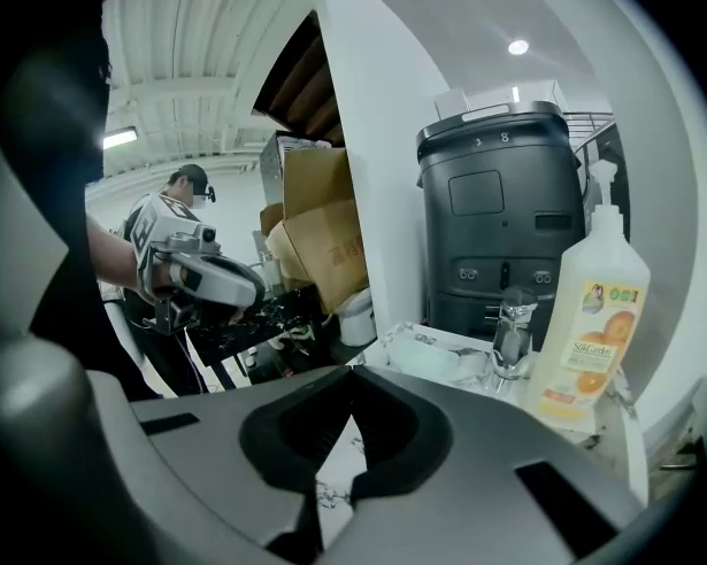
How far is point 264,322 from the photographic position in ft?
1.952

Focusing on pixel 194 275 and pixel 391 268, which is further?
pixel 391 268

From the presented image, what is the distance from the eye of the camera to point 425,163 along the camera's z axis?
51.1 cm

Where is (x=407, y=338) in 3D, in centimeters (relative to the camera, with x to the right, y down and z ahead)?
(11.8, 12.2, 36.1)

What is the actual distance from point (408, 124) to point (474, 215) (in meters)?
0.800

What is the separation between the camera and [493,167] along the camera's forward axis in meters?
0.353

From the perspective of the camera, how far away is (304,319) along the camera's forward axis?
703 mm

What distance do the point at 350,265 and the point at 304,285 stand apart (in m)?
0.257

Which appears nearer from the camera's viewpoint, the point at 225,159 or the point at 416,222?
the point at 416,222

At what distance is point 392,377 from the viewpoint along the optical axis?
0.090 meters

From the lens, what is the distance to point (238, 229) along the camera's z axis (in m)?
2.568

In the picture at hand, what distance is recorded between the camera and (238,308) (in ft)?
0.566

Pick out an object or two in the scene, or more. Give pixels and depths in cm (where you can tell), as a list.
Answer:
- chrome faucet (513, 325): 16.4 cm
- soap bottle (586, 322)
- pale soap dish (427, 358): 31.5 cm

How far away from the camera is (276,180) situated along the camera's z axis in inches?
51.87

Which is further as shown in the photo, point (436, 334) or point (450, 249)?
point (450, 249)

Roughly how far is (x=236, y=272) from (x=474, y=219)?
591 mm

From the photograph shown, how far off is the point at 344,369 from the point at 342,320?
3.497 feet

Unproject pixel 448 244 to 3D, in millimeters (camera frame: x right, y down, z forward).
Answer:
(318, -128, 530)
